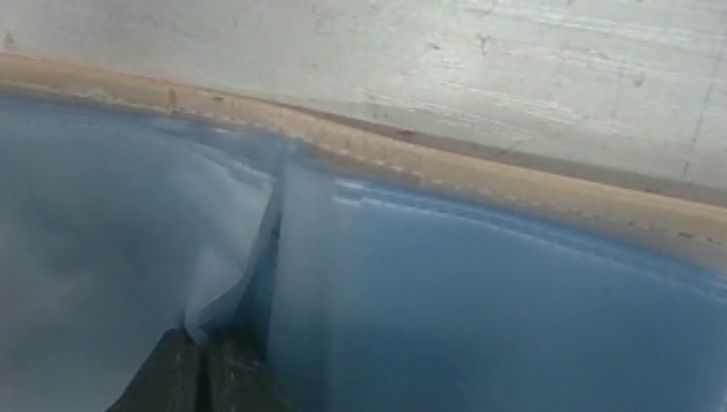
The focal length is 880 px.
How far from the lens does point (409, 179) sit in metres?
0.124

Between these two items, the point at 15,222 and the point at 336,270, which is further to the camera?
the point at 15,222

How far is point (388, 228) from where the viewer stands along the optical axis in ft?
0.402

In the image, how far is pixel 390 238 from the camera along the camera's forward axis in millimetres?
123

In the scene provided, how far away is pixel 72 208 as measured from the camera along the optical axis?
0.475 feet

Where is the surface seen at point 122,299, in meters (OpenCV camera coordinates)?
(-0.041, 0.016, 0.147)

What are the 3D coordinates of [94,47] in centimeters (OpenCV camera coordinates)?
(-4.4, -2.6, 13.9)

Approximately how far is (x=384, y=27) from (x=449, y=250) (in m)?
0.031

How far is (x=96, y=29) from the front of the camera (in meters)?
0.137

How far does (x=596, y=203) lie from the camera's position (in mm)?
117

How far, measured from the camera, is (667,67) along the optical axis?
108 millimetres

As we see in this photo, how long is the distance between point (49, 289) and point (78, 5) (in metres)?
0.051

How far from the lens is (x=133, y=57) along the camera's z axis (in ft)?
0.447

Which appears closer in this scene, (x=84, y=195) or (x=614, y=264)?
(x=614, y=264)

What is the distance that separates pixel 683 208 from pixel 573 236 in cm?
1.3

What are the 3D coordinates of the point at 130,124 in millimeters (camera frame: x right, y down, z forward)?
(-37, -13, 136)

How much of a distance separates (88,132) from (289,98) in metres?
0.036

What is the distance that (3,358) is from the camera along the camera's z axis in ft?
0.541
